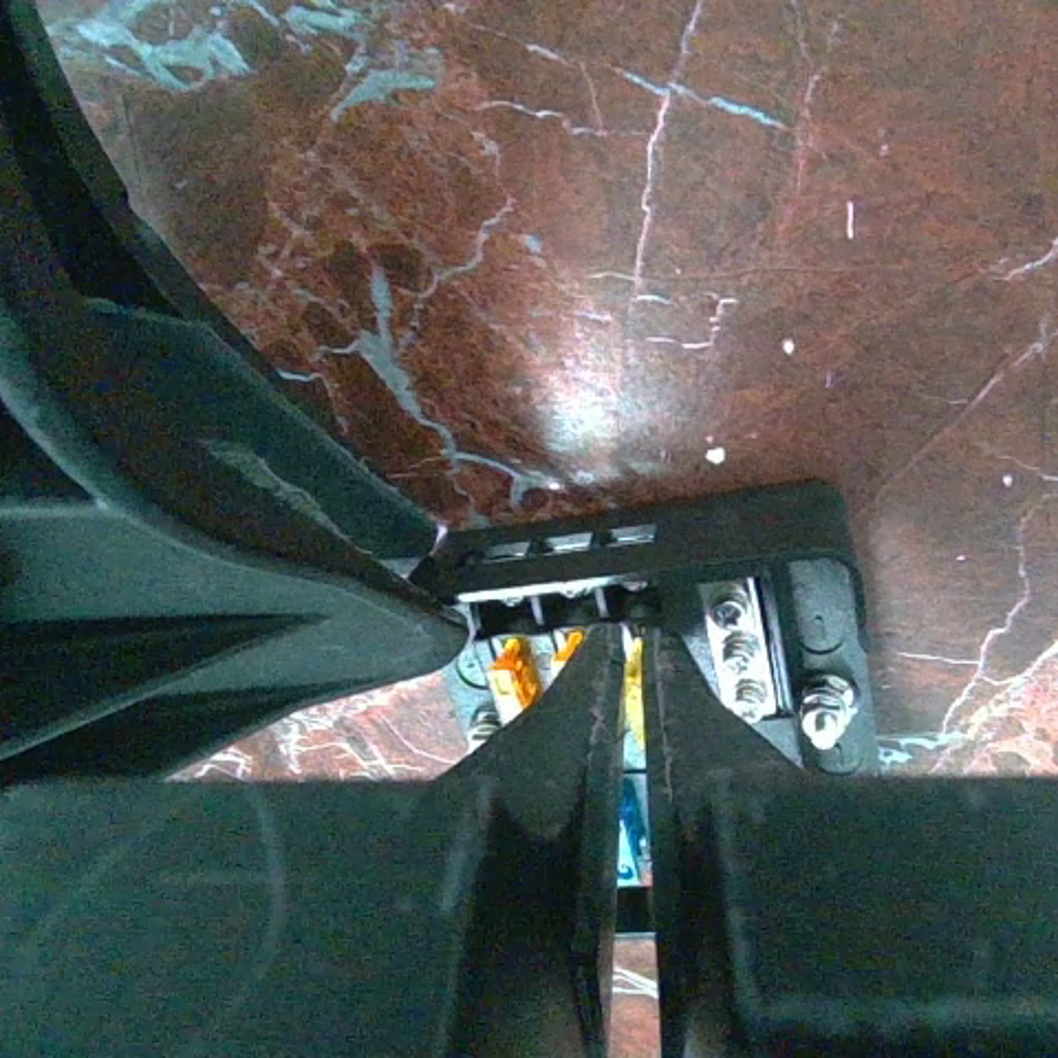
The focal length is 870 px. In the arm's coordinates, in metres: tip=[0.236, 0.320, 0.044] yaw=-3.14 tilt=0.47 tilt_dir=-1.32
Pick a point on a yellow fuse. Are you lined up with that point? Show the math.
Yellow fuse: at (512, 677)
Where the gripper would land: (618, 615)
Gap right in the picture ≈ -0.019 m
Gap up in the picture ≈ -0.012 m
Picture right, in the arm's axes = (cos(yaw), sin(yaw)) = (cos(-3.14), sin(-3.14)) = (-1.000, -0.002)
Picture up, in the arm's axes = (-sin(yaw), cos(yaw)) = (0.002, -1.000)
Move = gap right * picture right + gap up * picture up = -0.019 * (-1.000, -0.002) + (-0.012) * (0.002, -1.000) = (0.019, 0.012) m
Goal = tip + move = (0.236, 0.320) + (0.019, 0.012) = (0.255, 0.332) m
Distance to move = sqrt(0.019^2 + 0.012^2) = 0.022 m
Lined up (within 0.02 m)? 0.022 >= 0.02, so no
